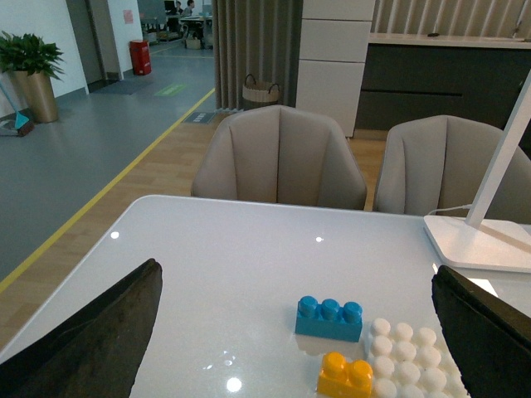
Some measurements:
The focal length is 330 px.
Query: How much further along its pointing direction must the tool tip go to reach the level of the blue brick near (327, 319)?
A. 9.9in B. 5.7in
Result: A
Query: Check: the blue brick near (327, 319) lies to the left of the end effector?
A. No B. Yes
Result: A
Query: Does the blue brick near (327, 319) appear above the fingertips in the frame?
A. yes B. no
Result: B
